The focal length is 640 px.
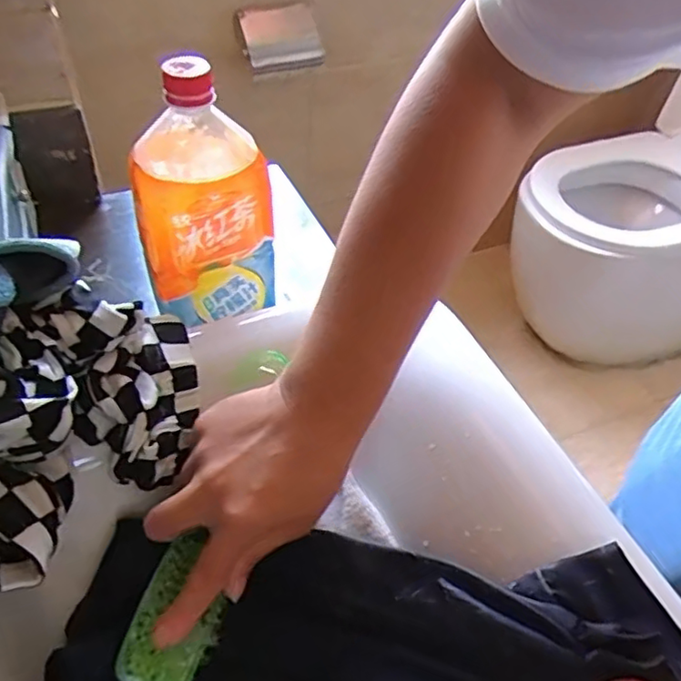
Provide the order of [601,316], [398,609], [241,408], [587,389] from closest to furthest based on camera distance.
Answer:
[398,609], [241,408], [601,316], [587,389]

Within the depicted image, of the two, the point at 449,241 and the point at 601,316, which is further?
the point at 601,316

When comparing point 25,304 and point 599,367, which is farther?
point 599,367

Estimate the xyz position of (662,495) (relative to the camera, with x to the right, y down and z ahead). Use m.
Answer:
(0.223, 0.107, 0.440)

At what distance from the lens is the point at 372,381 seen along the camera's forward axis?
13.40 inches

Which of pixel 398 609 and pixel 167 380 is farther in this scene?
pixel 167 380

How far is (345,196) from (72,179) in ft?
2.542

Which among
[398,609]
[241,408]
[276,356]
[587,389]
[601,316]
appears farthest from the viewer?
[587,389]

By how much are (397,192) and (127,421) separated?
19.1cm

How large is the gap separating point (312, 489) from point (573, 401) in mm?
1145

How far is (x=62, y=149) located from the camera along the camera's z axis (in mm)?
662

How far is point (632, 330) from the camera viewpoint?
127.3 centimetres

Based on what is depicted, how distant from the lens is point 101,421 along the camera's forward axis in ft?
1.161

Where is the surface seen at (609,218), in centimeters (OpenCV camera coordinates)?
(56.4, -25.5, 133.3)

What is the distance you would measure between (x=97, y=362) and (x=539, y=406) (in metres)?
1.164

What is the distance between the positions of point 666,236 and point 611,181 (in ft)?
0.782

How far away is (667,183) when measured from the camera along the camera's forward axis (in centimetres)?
135.3

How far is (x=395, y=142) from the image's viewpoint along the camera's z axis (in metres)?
0.332

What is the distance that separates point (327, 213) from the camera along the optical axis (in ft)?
4.419

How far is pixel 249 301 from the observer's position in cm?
50.8

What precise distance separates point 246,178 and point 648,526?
1.226 ft

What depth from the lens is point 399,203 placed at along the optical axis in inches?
12.50

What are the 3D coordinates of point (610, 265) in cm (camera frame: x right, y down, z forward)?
(46.4, -12.9, 109.2)
